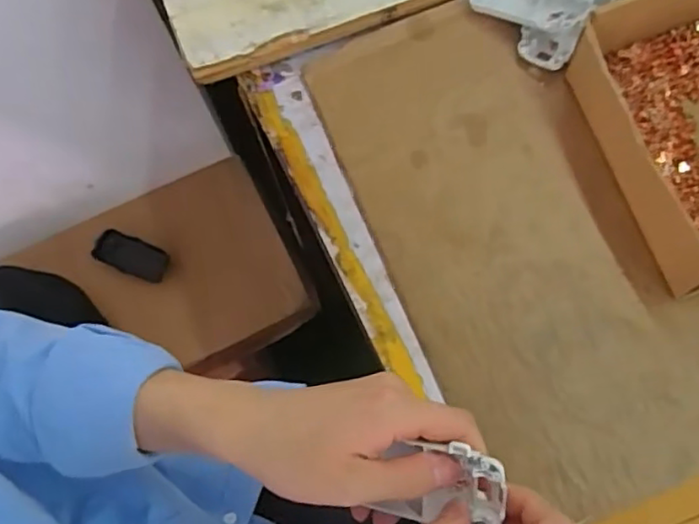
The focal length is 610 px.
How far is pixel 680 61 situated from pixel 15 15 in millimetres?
603

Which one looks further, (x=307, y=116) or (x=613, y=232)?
(x=307, y=116)

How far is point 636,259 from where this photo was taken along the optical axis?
0.461 meters

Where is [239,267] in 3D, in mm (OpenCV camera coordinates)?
(-163, 13, 932)

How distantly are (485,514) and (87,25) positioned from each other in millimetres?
611

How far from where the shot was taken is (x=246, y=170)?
94.3 centimetres

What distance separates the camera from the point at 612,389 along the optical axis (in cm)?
42.3

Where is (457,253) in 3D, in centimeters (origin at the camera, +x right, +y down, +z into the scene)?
(8.5, -0.5, 47.5)

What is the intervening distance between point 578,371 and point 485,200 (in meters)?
0.151

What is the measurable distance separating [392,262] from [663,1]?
273 mm

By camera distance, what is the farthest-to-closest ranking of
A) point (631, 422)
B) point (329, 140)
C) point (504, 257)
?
point (329, 140) → point (504, 257) → point (631, 422)

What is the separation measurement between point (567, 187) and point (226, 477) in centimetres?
35.7

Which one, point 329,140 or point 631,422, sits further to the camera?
point 329,140

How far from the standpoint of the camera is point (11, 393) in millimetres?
351

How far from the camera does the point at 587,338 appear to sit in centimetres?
44.1

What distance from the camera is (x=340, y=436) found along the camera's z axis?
0.293 m

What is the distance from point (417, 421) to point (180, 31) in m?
0.400

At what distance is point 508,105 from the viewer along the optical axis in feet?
1.695

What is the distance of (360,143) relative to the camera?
0.513 metres

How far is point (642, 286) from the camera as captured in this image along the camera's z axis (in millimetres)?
452

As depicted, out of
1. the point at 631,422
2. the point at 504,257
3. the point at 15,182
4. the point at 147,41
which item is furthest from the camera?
the point at 15,182

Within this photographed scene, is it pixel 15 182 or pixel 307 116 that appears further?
pixel 15 182

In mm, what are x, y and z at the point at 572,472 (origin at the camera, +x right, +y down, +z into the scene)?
(157, 149, 405)
